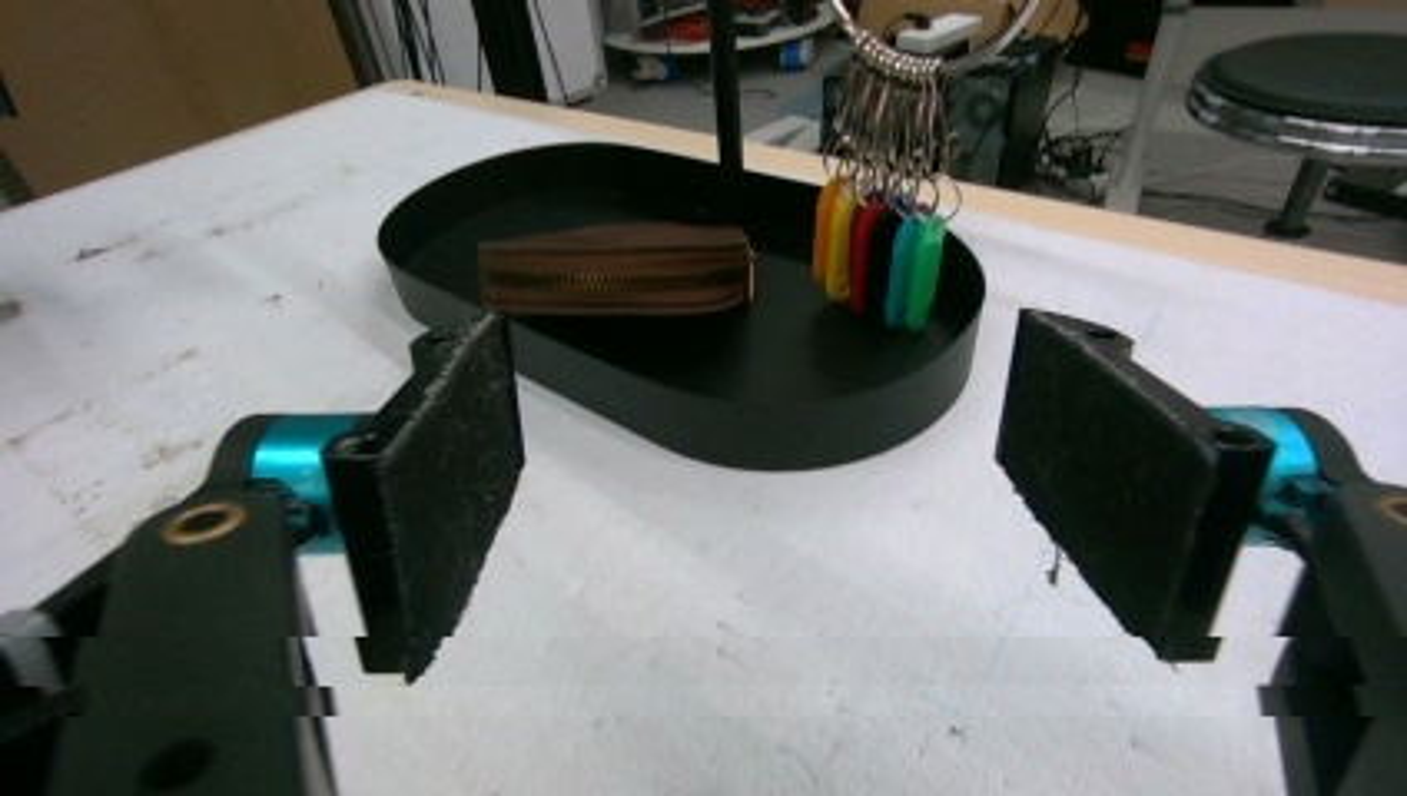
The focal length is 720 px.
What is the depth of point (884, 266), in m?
0.281
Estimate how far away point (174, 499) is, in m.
0.260
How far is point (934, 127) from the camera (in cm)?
24.7
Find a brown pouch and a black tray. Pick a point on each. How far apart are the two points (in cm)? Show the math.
Brown pouch: pixel (652, 266), depth ≈ 27.8 cm
Black tray: pixel (778, 386), depth ≈ 27.5 cm
Gap across the image ≈ 6.7 cm
Depth gap = 27.8 - 27.5 = 0.3 cm
Total distance = √(gap across the image² + depth gap²) = √(6.7² + 0.3²) = 6.7 cm
